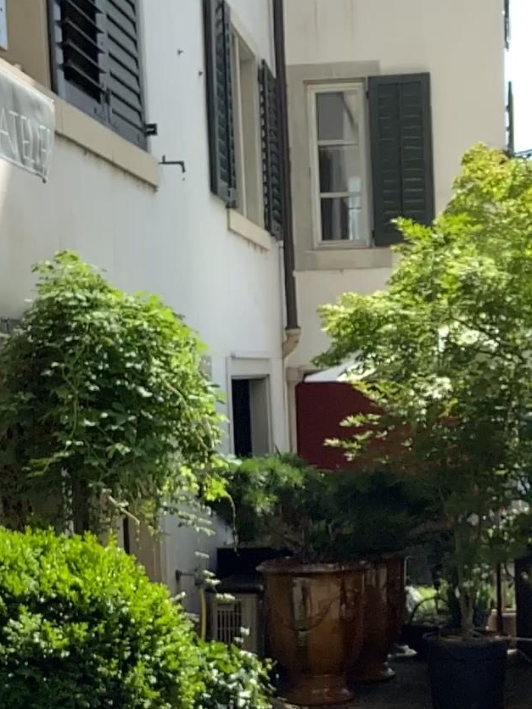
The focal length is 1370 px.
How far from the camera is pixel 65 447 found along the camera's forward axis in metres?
4.77

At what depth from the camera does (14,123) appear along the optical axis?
9.92 feet

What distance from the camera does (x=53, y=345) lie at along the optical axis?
4.84 m

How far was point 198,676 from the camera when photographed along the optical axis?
3.79 m

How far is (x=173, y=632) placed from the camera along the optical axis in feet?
12.7
